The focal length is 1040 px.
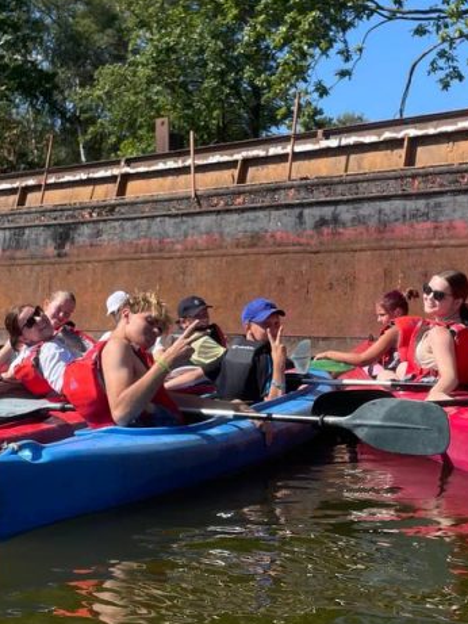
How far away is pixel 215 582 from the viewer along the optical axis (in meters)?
4.97

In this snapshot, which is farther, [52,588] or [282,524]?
[282,524]

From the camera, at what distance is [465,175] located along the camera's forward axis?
13458 millimetres

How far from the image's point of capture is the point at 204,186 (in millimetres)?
17646

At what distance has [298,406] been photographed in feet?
26.5

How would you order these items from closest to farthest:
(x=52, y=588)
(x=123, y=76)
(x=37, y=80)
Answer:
1. (x=52, y=588)
2. (x=123, y=76)
3. (x=37, y=80)

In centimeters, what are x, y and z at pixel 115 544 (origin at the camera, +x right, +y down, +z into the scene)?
(-63, 123, 567)

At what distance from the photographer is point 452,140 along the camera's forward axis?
14.4m

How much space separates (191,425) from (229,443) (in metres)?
0.36

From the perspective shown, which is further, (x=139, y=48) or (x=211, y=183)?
(x=139, y=48)

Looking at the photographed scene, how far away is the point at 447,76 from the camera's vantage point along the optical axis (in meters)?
22.5

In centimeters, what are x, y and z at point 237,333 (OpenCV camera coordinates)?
(5, 32, 1625)

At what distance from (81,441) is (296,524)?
4.40 ft

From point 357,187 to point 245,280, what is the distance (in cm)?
252

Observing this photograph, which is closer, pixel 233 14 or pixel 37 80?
pixel 233 14

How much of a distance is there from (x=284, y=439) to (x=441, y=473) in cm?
123

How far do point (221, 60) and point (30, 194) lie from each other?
8.33 metres

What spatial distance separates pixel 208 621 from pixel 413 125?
11.6 meters

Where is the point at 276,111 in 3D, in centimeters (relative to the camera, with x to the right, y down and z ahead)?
(119, -557, 2857)

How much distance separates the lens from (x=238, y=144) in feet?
58.5

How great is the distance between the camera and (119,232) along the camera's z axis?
1848 centimetres

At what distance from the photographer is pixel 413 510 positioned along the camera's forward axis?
6.51m

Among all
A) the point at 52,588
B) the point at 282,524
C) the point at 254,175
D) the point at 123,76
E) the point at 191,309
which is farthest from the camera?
the point at 123,76
